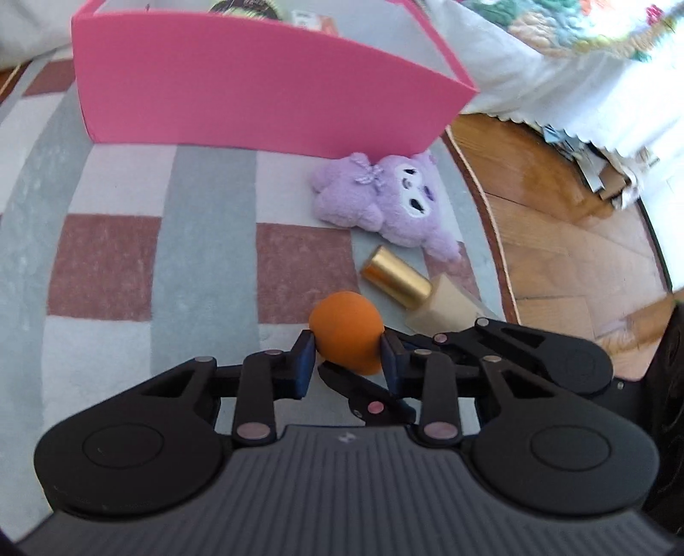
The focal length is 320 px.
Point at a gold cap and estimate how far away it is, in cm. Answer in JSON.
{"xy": [395, 278], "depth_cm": 19.5}
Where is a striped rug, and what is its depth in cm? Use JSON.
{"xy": [170, 256], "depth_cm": 16.6}
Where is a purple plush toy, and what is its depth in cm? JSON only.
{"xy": [384, 200], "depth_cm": 21.3}
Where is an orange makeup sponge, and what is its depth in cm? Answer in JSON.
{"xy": [346, 329], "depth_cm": 14.2}
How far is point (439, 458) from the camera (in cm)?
5.1
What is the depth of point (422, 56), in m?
0.251
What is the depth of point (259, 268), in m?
0.186
